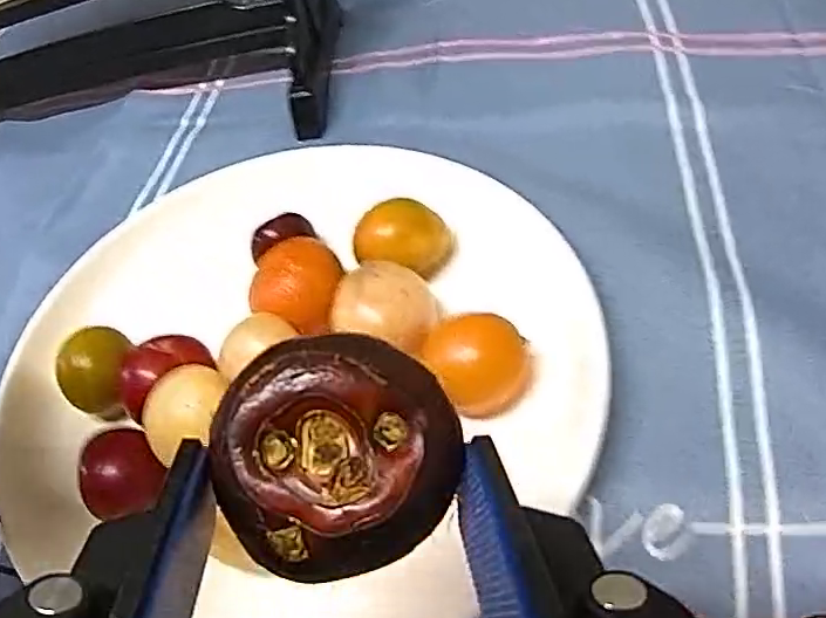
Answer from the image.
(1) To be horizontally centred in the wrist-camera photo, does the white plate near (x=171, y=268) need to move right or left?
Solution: right
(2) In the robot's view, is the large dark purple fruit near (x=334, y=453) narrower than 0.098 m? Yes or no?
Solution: yes
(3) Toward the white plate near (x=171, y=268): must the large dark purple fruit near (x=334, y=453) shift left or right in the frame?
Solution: left
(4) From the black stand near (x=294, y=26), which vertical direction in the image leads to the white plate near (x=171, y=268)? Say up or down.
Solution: down
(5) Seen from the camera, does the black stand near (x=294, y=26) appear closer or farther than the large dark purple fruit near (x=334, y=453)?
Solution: farther
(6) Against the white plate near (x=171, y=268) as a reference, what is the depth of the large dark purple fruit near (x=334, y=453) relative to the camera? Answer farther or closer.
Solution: closer
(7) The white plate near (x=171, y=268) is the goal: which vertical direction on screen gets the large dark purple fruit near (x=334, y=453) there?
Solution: up
